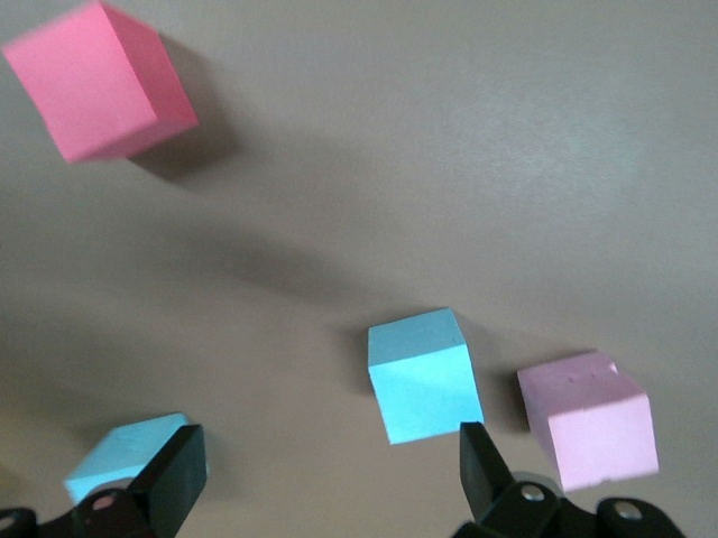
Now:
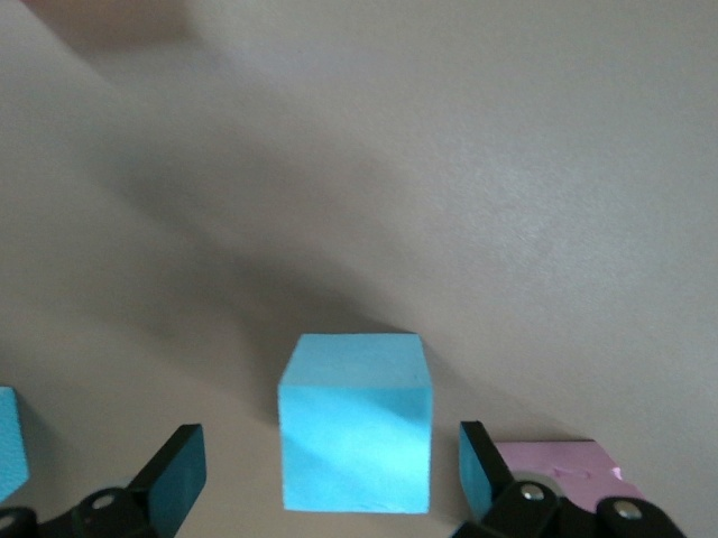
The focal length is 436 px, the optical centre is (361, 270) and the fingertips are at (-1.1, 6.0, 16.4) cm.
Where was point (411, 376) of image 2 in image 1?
[450, 339]
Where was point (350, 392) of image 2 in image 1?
[414, 360]
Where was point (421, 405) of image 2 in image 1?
[462, 358]
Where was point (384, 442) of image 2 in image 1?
[444, 386]
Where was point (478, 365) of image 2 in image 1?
[497, 318]
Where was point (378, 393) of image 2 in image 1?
[432, 356]
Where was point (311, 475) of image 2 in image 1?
[403, 418]
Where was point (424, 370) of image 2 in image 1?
[459, 333]
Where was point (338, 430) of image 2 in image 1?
[413, 386]
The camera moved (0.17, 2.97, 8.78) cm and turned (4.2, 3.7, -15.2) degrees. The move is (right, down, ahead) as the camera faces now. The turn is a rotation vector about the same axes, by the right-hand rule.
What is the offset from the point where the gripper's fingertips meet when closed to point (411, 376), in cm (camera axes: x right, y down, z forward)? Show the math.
Match in image 1: (450, 339)
Lens distortion: small
With the camera's turn undone = (450, 339) rotated by (-4.2, -3.7, 15.2) degrees = (397, 389)
Parallax in x = 397 - 411 = -14 px
Pixels from centre = 397 - 361 = 36 px
Depth = (focal length * move right - pixels from centre * move ahead) / parallax = (436 * 0.17 - 36 * 8.78) / (-14) = (74.12 - 316.08) / (-14) = -241.96 / (-14) = 17.3 cm
Right of the camera = (x - centre x) * depth / focal length = (411 - 361) * 17.3 / 436 = 2.0 cm
Down from the camera = (y - centre y) * depth / focal length = (376 - 270) * 17.3 / 436 = 4.2 cm
Offset = (right, down, depth) - fingertips = (2.0, 4.2, 17.3) - (-1.1, 6.0, 16.4) = (3.1, -1.8, 0.9) cm
Would the fingertips close on that exact spot? maybe
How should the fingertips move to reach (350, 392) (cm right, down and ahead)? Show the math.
Match in image 1: (414, 360)
Lens distortion: small
With the camera's turn undone = (414, 360) rotated by (-4.2, -3.7, 15.2) degrees = (357, 400)
Parallax in y = 400 - 392 = 8 px, too small to triangulate
Depth by eye: about 16.9 cm
Right of the camera = (x - centre x) * depth / focal length = (350 - 361) * 16.9 / 436 = -0.4 cm
Down from the camera = (y - centre y) * depth / focal length = (392 - 270) * 16.9 / 436 = 4.7 cm
Offset = (right, down, depth) - fingertips = (-0.4, 4.7, 16.9) - (-1.1, 6.0, 16.4) = (0.7, -1.3, 0.5) cm
Would the fingertips close on that exact spot? maybe
